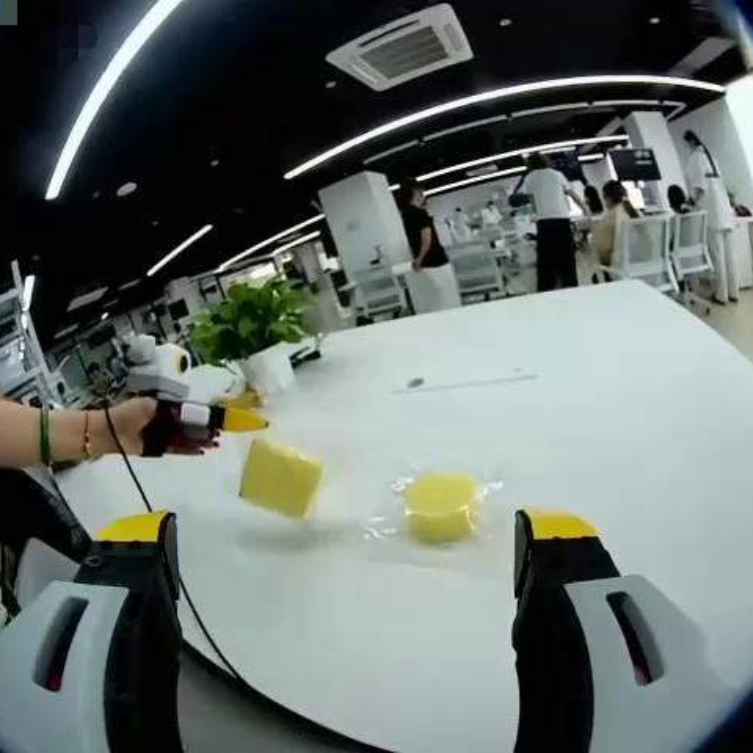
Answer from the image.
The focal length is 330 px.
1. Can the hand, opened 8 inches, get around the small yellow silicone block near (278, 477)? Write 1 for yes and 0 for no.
1
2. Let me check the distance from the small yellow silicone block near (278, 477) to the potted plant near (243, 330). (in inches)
Around 20.7 inches.
